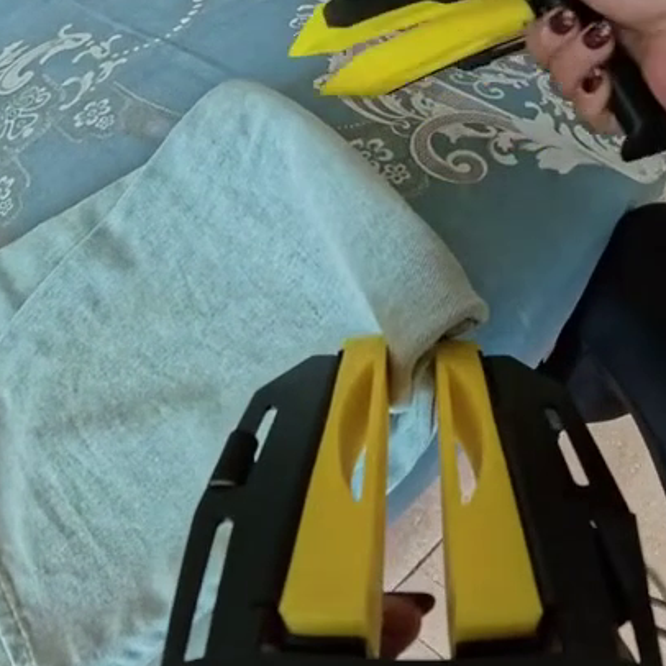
How far from the point at (x=110, y=433) is the point at (x=337, y=622), in centimeters? Answer: 26.8 centimeters.
Between the point at (x=166, y=2) and the point at (x=337, y=622), which is further from where the shot was taken? Answer: The point at (x=166, y=2).
Which is nearer to the camera, would you say: the point at (x=489, y=284) or the point at (x=510, y=66)? Answer: The point at (x=489, y=284).
is the point at (x=110, y=433) closer than 18 centimeters to the camera
Reply YES or NO. Answer: NO.
Tell me the distance from the viewpoint to the point at (x=4, y=351). I need it in centimeters. Answer: 32.0 centimeters.
The point at (x=466, y=146) to the point at (x=166, y=2), how far, in centimeters? Answer: 45.8 centimeters.
Let me know the depth of the point at (x=466, y=146). I need it in centimeters. Answer: 36.4 centimeters.
